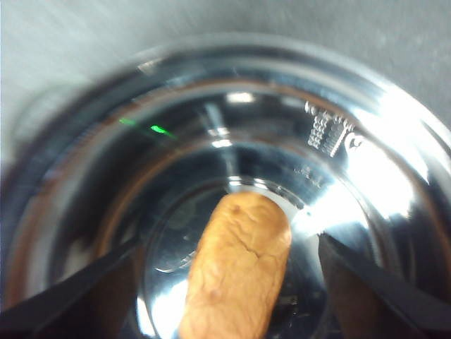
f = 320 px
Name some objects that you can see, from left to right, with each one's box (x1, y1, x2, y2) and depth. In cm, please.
shiny metal bowl: [1, 35, 451, 339], 14.7 cm
orange bread roll: [179, 192, 291, 339], 16.3 cm

